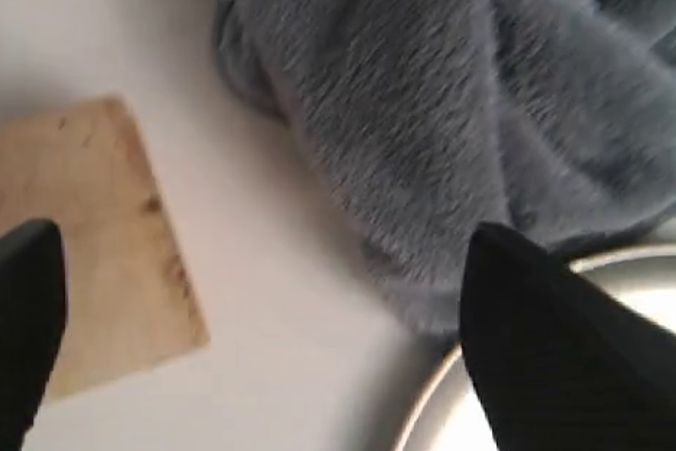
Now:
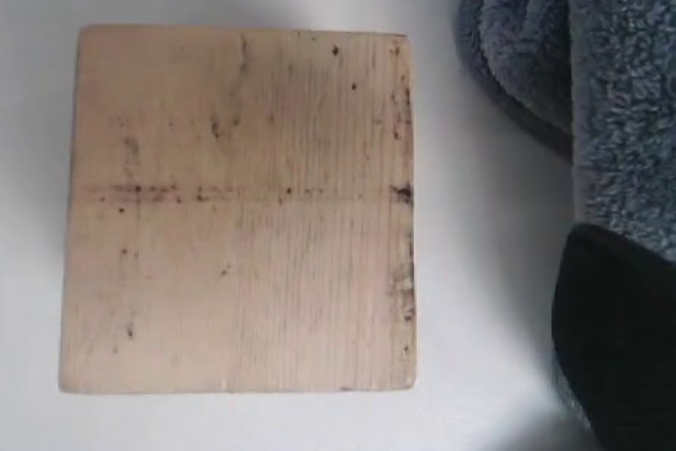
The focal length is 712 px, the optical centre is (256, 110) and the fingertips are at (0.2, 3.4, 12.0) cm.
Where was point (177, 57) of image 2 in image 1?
out of view
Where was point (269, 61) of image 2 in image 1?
[12, 148]
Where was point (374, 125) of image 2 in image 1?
[110, 166]
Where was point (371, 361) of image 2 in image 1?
[168, 334]
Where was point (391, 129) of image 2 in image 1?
[125, 164]
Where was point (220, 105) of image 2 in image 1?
out of view
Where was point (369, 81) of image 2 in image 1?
[95, 136]
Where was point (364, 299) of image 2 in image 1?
[145, 292]
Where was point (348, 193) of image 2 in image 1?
[106, 222]
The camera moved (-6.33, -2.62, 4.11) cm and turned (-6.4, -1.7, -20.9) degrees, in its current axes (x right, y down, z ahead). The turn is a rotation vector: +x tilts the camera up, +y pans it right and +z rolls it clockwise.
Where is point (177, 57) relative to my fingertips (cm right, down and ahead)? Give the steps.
In image 1: out of view, so can't triangulate
Depth by eye ~ 16.2 cm
Right of the camera = (x - centre x) * depth / focal length = (177 - 256) * 16.2 / 712 = -1.8 cm
Down from the camera = (y - centre y) * depth / focal length = (57 - 110) * 16.2 / 712 = -1.2 cm
Offset = (right, down, depth) - fingertips = (-1.8, -1.2, 16.2) - (0.2, 3.4, 12.0) = (-2.0, -4.6, 4.2) cm
Would closing now pinch that exact spot? no
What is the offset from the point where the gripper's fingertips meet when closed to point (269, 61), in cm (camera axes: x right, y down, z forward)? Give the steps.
In image 1: (12, 148)
Lens distortion: small
Without the rotation = (12, 148) rotated by (6.4, 1.7, 20.9) degrees = (50, -15)
Parallax in x = 50 - 269 = -219 px
Pixels from centre = 50 - 256 = -206 px
Depth = (focal length * move right - pixels from centre * move ahead) / parallax = (712 * (-6.33) - (-206) * 4.11) / (-219) = (-4506.96 - (-846.66)) / (-219) = -3660.3 / (-219) = 16.7 cm
Right of the camera = (x - centre x) * depth / focal length = (269 - 256) * 16.7 / 712 = 0.3 cm
Down from the camera = (y - centre y) * depth / focal length = (61 - 110) * 16.7 / 712 = -1.1 cm
Offset = (right, down, depth) - fingertips = (0.3, -1.1, 16.7) - (0.2, 3.4, 12.0) = (0.1, -4.5, 4.7) cm
Would closing now pinch that exact spot? no
